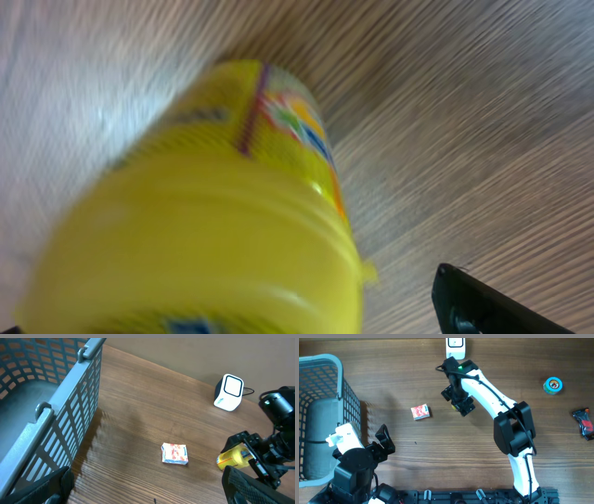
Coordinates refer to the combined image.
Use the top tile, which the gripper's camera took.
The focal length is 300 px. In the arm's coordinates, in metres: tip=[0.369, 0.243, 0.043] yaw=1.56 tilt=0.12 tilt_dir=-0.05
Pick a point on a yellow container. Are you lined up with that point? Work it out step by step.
Yellow container: pixel (205, 204)
Going straight down, the gripper lands at: (295, 180)
Gap right in the image: about -0.020 m
Gap up in the image: about 0.035 m (measured parallel to the ground, though from here the point appears below the landing spot)
Image right, in the arm's axes = (cos(yaw), sin(yaw)) = (cos(1.56), sin(1.56)) = (0.011, 1.000)
Image up, in the arm's axes = (-sin(yaw), cos(yaw)) = (-1.000, 0.011)
Move = gap right * image right + gap up * image up = -0.020 * (0.011, 1.000) + 0.035 * (-1.000, 0.011) = (-0.035, -0.020) m
New position = tip + move = (0.369, 0.243) + (-0.035, -0.020) = (0.334, 0.223) m
Distance to move = sqrt((-0.035)^2 + (-0.020)^2) = 0.040 m
Lined up (within 0.02 m)? 0.040 >= 0.02, so no
